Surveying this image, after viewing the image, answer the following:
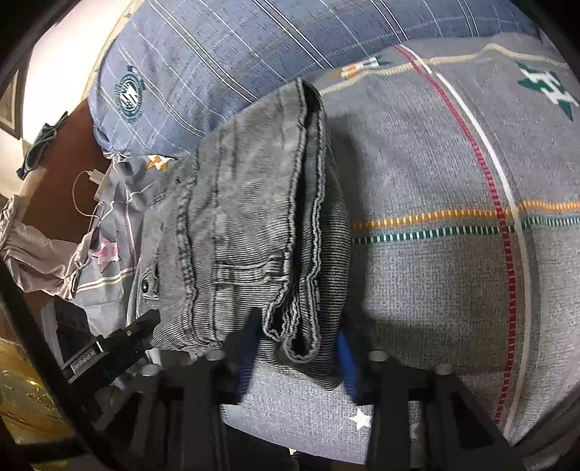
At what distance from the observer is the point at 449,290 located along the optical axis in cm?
9.6

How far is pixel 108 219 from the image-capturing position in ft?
1.346

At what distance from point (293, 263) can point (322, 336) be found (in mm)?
39

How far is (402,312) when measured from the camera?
0.108m

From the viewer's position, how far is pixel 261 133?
6.10 inches

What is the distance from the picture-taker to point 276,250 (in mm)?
111

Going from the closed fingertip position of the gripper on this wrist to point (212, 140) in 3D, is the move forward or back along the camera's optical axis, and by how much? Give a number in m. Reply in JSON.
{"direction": "forward", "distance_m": 0.032}

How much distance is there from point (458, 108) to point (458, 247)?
0.369ft

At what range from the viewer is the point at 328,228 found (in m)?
0.112

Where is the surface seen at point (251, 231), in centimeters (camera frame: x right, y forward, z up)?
(-2.4, 12.2, 1.2)

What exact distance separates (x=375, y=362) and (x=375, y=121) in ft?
0.571

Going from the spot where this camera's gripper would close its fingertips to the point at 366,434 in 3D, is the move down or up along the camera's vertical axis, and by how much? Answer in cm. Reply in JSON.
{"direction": "down", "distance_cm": 8.3}

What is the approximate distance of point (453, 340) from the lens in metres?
0.088

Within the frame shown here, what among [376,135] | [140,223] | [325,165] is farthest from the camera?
[140,223]

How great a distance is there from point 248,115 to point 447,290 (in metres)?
0.185

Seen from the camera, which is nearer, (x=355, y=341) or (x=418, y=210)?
(x=355, y=341)

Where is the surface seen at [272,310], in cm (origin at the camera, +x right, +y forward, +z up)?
(-1.1, 10.6, -2.8)

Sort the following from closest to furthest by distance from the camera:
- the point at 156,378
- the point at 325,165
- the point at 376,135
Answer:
1. the point at 156,378
2. the point at 325,165
3. the point at 376,135

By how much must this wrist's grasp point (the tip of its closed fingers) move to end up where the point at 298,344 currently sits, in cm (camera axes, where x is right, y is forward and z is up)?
(0.1, -2.7, -0.8)

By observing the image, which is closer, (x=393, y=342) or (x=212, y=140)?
(x=393, y=342)

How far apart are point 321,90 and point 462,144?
0.203 metres

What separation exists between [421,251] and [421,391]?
0.076m

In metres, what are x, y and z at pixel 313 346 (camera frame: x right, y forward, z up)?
(0.010, 0.100, -0.045)

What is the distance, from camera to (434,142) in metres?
0.116

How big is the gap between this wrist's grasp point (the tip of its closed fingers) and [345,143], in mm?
136

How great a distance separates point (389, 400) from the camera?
0.055 m

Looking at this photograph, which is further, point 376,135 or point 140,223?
point 140,223
